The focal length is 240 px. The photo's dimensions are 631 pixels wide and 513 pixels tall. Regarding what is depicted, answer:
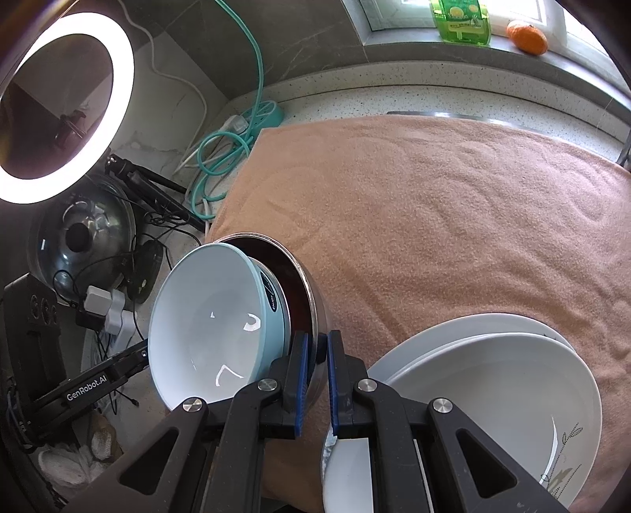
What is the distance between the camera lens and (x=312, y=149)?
0.274 meters

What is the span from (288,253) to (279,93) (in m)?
0.465

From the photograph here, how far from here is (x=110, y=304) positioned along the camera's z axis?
34.2 centimetres

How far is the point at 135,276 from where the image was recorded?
39.8 cm

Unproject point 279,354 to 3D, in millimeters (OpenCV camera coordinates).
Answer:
(-18, 40, 115)

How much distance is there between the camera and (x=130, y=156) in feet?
1.031

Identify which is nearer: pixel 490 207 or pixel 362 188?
pixel 490 207

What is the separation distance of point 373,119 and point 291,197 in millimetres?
146

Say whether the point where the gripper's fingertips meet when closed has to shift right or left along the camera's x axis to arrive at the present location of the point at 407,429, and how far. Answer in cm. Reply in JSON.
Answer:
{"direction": "right", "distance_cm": 2.5}

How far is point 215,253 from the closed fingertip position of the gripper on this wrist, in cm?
8.1

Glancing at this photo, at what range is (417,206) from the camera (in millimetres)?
193

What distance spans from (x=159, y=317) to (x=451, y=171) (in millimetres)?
275

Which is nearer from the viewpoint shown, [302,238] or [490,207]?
[490,207]

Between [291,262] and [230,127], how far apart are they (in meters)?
0.369

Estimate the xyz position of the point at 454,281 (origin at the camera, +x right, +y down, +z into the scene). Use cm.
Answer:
(10.3, 0.5, 16.1)

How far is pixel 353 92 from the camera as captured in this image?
0.352 meters

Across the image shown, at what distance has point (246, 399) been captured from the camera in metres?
0.070

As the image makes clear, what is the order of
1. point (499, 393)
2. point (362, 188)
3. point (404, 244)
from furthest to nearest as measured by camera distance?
point (362, 188) → point (404, 244) → point (499, 393)

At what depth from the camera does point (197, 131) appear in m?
0.424

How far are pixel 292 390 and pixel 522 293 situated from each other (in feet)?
0.567

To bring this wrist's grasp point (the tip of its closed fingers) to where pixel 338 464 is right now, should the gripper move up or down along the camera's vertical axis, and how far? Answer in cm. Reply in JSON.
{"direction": "down", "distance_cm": 7.1}

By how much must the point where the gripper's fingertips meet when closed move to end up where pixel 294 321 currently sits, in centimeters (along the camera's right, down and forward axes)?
(-1.4, -1.1, 0.2)

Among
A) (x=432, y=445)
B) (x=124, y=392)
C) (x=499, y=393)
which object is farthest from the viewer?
(x=124, y=392)

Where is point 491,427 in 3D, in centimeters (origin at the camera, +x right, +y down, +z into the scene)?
(11.6, 10.2, 10.6)

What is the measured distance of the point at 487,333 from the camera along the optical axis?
0.393 feet

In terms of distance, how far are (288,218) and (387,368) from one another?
17.4 centimetres

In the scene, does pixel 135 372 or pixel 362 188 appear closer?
pixel 135 372
